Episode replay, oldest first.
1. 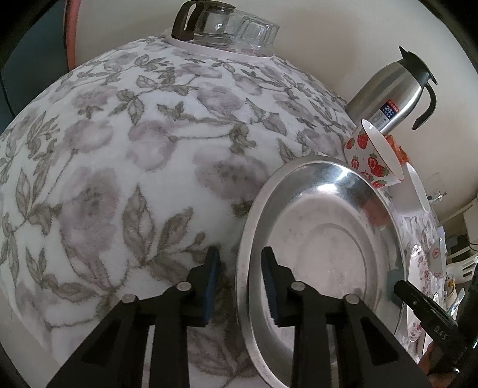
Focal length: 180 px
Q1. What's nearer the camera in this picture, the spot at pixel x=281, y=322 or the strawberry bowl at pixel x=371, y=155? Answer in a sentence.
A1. That's the spot at pixel x=281, y=322.

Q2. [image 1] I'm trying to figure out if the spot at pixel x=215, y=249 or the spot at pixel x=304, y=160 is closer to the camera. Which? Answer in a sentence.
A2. The spot at pixel x=215, y=249 is closer.

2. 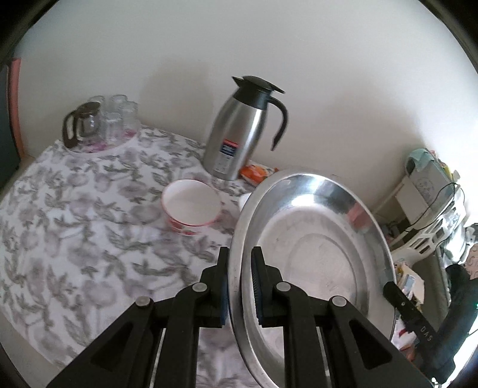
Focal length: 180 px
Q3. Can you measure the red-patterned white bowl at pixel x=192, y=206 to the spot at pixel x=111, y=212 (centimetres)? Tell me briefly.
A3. Looks like 17.5 centimetres.

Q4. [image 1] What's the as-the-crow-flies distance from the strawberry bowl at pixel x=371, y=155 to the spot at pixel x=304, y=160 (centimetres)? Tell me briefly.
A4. About 12.5 centimetres, straight-line.

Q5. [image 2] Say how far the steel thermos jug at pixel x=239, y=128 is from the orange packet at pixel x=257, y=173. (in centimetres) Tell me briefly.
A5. Around 14.5 centimetres.

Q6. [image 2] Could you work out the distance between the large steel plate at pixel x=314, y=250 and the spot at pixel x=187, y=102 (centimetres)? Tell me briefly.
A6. Close to 55.5 centimetres.

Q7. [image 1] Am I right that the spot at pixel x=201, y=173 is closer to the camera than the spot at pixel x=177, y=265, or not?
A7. Nope

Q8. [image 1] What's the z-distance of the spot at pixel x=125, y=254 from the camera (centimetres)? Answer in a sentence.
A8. It's about 10.4 centimetres away.

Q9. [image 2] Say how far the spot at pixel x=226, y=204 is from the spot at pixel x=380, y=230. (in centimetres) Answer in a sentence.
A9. It's about 33.4 centimetres.

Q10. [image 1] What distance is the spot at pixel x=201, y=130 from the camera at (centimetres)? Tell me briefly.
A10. Maybe 16.8 centimetres.

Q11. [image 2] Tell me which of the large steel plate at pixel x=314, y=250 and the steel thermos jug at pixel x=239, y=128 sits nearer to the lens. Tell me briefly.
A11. The large steel plate, I think.

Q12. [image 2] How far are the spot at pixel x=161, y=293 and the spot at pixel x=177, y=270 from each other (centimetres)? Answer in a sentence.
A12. It comes to 5.1 centimetres.

